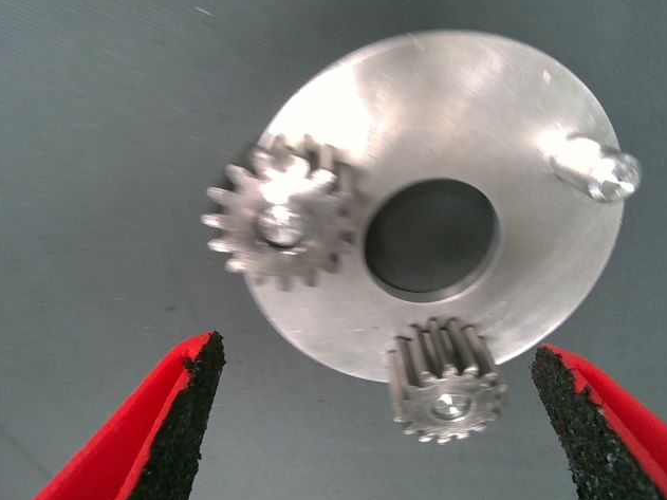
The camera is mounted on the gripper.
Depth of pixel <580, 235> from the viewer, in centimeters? 14 centimeters.
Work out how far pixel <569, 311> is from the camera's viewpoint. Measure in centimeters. 16 centimeters.
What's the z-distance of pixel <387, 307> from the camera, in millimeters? 156 millimeters.
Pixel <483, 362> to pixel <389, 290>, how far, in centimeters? 4 centimeters.
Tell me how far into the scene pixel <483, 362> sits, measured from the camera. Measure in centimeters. 15 centimeters.
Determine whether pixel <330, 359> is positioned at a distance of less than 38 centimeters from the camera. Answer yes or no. Yes.
